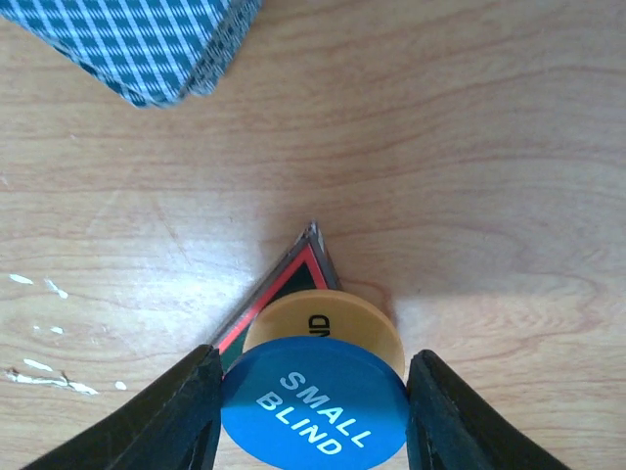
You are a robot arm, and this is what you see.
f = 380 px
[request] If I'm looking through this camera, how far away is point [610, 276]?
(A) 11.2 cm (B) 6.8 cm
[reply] A
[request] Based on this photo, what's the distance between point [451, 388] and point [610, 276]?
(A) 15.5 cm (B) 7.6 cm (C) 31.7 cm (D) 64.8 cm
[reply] B
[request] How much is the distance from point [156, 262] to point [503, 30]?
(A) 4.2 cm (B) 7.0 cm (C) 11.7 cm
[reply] C
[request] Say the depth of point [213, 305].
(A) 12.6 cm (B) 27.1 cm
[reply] A
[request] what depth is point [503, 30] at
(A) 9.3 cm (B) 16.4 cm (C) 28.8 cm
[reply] A
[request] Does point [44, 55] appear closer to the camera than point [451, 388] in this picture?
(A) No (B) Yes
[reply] A
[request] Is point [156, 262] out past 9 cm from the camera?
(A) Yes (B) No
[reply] A
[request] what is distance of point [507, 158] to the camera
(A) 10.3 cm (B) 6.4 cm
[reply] A
